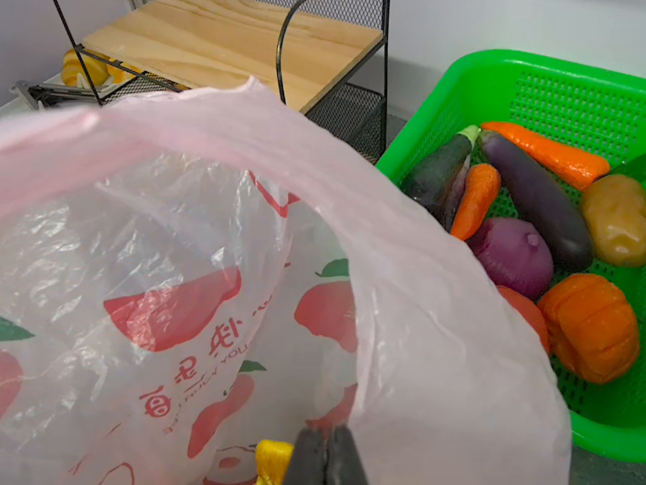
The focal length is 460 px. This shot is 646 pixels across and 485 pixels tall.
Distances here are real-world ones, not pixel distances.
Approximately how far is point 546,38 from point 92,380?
1.679 ft

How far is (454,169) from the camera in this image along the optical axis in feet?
1.456

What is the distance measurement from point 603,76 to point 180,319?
48.1 centimetres

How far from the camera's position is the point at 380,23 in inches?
16.55

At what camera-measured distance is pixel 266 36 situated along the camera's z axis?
0.433 meters

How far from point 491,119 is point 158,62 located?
1.251ft

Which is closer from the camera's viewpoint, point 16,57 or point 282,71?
point 282,71

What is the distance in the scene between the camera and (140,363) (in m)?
0.200

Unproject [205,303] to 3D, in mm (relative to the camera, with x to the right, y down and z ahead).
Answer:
(-50, 23, 198)

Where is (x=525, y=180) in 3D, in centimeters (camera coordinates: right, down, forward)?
(20.3, -6.0, 45.4)

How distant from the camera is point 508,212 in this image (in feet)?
1.573

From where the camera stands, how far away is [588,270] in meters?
0.432

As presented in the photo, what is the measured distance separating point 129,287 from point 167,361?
0.037 meters

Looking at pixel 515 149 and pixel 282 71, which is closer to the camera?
pixel 282 71

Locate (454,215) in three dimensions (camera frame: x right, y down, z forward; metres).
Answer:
(0.127, -0.026, 0.440)

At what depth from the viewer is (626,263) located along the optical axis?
1.328 ft

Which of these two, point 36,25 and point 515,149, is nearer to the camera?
point 515,149

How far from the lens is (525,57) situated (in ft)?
1.624

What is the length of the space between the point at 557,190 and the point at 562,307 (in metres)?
0.135

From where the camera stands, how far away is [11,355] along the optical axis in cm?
17.8

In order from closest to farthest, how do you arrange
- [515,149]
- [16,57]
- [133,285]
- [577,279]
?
[133,285]
[577,279]
[515,149]
[16,57]

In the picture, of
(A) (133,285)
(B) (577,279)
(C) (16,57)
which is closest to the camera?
(A) (133,285)

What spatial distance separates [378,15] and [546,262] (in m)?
0.256
